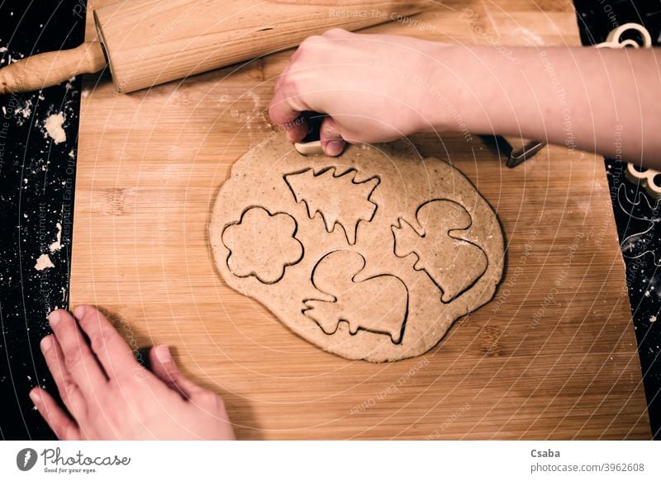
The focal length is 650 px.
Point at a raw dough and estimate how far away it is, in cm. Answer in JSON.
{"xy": [358, 245], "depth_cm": 54.0}
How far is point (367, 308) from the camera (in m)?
0.530
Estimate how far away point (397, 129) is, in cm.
50.0
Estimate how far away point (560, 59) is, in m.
0.483
